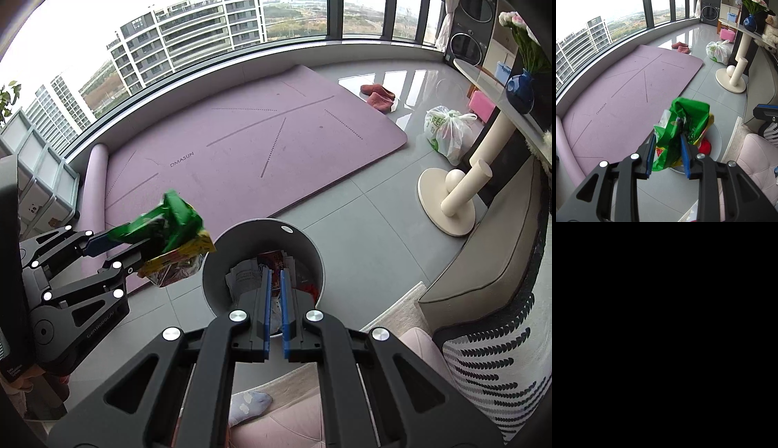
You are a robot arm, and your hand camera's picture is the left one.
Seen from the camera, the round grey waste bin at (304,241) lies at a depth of 40.8 centimeters.
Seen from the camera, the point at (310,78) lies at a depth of 112.5 centimeters.
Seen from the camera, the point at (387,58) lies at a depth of 142.3 centimeters.
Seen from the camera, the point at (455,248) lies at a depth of 60.1 centimeters.
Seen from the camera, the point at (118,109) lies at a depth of 95.2 centimeters.
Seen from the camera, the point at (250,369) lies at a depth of 51.0 centimeters.
